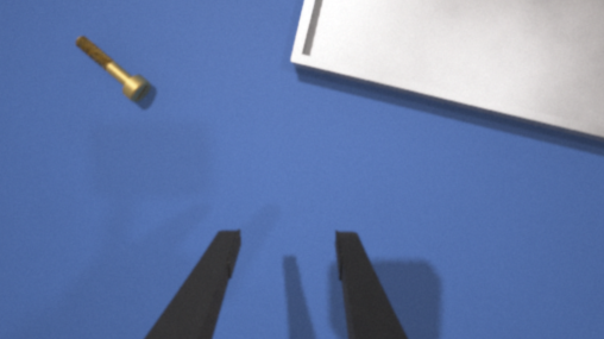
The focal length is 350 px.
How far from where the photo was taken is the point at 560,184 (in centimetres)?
19.8

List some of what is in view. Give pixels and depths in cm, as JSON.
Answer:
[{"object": "bolt", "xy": [132, 85], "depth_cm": 19.4}]

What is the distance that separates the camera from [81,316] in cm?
23.3

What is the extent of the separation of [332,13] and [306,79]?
37mm

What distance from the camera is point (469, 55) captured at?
190mm

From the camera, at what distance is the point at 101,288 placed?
229mm

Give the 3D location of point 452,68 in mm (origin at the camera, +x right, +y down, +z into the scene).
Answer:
(81, -55, 192)

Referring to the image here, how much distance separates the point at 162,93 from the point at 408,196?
15.9 centimetres

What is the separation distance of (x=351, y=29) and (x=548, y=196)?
145 millimetres

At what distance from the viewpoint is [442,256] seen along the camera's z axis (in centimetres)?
20.9

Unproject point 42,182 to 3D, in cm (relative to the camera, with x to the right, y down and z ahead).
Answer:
(-16.8, 0.8, 22.2)

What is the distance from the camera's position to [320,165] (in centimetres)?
20.7

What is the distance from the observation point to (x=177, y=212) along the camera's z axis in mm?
218

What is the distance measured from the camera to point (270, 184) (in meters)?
0.211

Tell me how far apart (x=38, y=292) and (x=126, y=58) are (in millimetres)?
169
